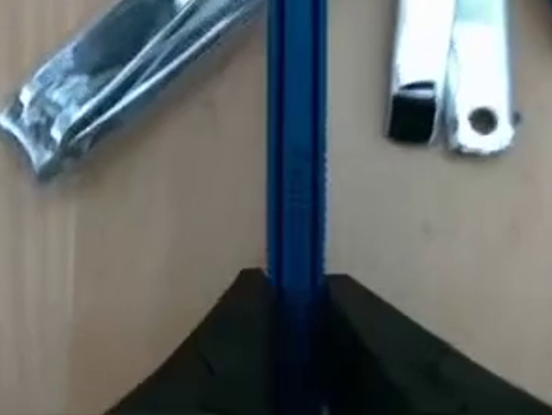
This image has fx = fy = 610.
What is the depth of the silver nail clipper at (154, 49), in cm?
11.4
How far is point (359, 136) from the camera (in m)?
0.12
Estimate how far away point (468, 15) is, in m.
0.12
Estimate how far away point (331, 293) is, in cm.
9.3
